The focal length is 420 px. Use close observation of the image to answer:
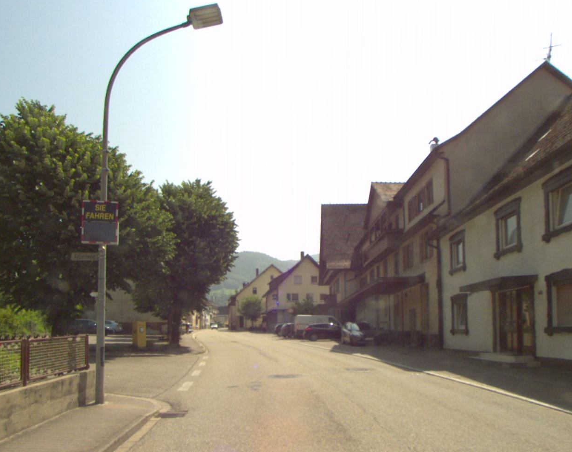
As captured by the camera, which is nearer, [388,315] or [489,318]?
[489,318]

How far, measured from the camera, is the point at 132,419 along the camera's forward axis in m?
6.67

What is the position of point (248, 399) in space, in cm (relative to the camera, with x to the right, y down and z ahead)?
(-82, 367, 844)

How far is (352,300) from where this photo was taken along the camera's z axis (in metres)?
34.5

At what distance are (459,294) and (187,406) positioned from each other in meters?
14.0

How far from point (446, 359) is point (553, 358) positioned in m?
4.81

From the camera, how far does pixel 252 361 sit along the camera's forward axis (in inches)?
663

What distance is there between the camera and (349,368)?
14110 mm

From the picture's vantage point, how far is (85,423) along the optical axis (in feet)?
20.2

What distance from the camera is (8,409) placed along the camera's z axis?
4.90m

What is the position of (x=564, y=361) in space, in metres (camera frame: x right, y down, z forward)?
(7.40, 3.59, 11.02)

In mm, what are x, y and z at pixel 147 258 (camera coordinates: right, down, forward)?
(-5889, 1389, 17787)

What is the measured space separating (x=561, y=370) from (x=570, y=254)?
307cm

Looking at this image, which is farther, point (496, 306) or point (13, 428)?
point (496, 306)

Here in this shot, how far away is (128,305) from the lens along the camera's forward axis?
148ft

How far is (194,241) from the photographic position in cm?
2241

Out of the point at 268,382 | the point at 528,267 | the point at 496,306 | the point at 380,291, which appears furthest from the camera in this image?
the point at 380,291

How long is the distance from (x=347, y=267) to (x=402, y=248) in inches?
580

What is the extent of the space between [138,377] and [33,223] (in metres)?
7.28

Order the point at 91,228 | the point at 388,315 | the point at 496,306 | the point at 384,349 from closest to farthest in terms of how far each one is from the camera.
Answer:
the point at 91,228
the point at 496,306
the point at 384,349
the point at 388,315

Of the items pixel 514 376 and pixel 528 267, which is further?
pixel 528 267

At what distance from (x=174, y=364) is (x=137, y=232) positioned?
559 cm

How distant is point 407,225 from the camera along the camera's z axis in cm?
2753
